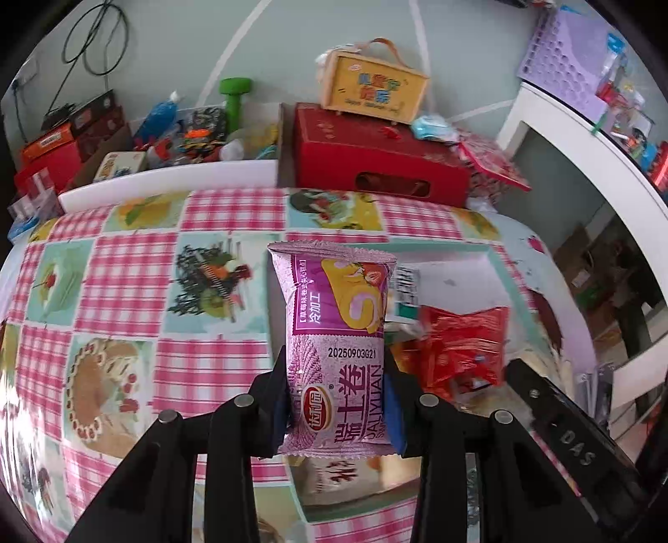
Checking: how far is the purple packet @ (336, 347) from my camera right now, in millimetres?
92 millimetres

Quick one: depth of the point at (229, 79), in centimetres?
37.1 centimetres

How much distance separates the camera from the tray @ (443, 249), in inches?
11.5 inches

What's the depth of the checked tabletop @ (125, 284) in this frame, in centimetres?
20.9 centimetres

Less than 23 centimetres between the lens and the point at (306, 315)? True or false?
true

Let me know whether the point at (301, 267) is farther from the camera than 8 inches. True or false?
false

